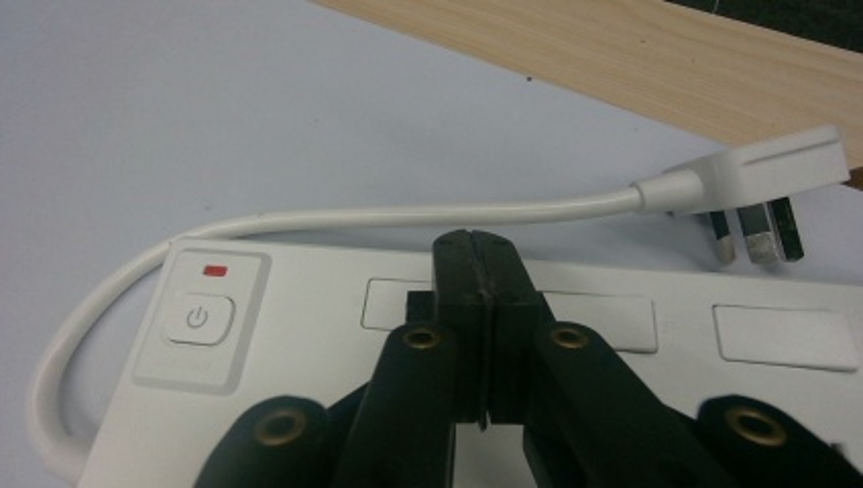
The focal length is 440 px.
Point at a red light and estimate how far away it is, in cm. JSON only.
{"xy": [214, 269], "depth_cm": 12.4}
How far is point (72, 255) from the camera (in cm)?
16.1
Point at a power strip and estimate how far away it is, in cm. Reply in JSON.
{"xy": [271, 320], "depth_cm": 11.8}
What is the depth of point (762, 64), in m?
0.204
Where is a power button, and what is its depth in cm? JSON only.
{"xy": [198, 318], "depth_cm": 11.8}
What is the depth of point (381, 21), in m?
0.235
